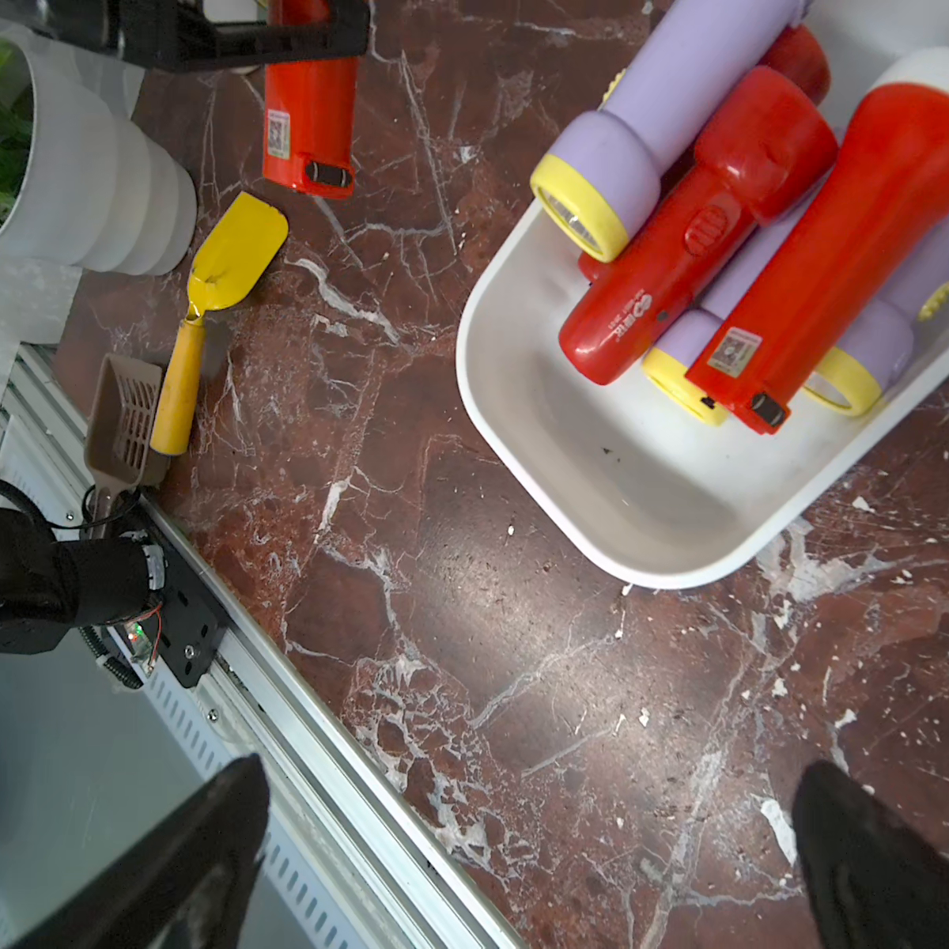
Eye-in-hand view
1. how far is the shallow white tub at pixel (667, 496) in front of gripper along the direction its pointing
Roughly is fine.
18 centimetres in the pointing direction.
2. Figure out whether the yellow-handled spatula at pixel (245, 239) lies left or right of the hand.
From what I can see, left.
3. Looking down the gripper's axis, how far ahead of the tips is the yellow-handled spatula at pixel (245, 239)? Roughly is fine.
Still 36 centimetres.
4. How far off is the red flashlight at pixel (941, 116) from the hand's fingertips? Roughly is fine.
About 21 centimetres.
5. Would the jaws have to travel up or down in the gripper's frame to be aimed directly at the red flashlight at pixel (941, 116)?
You'd move up.
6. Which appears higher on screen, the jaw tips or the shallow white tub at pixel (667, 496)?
In the picture, the shallow white tub at pixel (667, 496) appears higher than the jaw tips.
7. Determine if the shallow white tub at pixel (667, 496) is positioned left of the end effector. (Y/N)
N
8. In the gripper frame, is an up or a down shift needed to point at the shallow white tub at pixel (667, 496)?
It's down.
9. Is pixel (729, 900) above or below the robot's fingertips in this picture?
In the picture, pixel (729, 900) is below the robot's fingertips.
